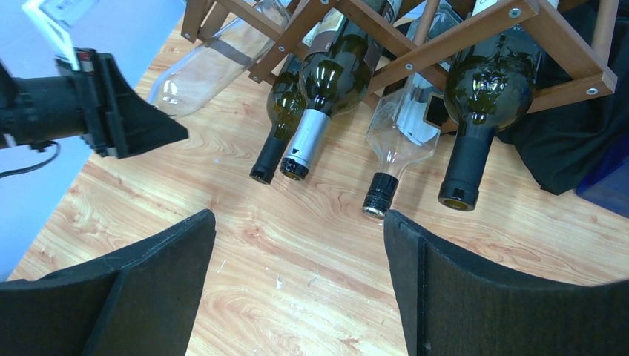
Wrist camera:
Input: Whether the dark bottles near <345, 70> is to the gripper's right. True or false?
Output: true
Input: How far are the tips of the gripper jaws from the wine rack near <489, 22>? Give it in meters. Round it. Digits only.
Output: 0.21
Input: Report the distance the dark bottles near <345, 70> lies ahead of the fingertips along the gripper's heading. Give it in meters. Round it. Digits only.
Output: 0.20
